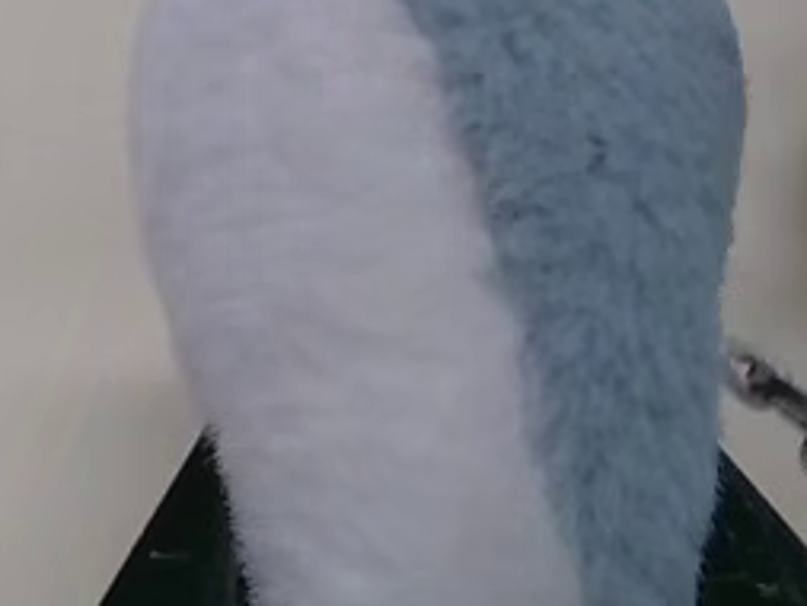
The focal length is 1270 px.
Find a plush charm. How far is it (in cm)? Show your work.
Position in the image: (441, 74)
Edge pixels: (199, 408), (716, 408)
Size in pixels = 716 − 199 = 517 px
True size ≈ 2.7 cm
Distance = focal length × true size / size in pixels = 1270 × 2.7 / 517 = 6.6 cm
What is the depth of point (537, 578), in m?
0.058
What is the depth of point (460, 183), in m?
0.062
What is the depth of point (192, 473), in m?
0.079
